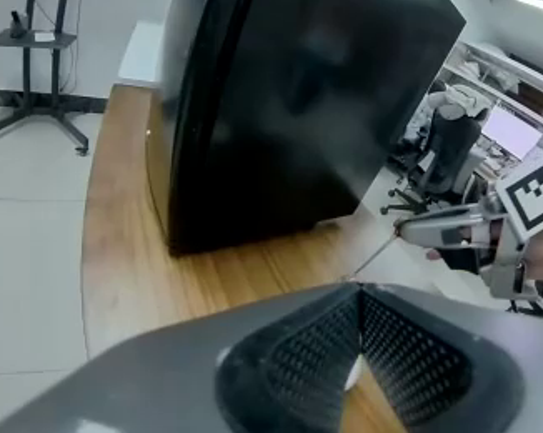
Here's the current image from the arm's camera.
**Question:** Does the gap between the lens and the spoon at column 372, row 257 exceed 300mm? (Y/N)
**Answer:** Y

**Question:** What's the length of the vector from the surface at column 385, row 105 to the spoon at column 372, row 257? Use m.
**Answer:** Roughly 0.286m.

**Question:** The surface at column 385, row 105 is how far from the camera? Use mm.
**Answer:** It's 333mm away.

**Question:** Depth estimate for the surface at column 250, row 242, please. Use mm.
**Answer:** Around 453mm.

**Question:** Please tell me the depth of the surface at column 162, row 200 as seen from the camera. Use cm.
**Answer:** I'd estimate 36.2cm.

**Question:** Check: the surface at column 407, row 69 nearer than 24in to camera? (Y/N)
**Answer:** Y

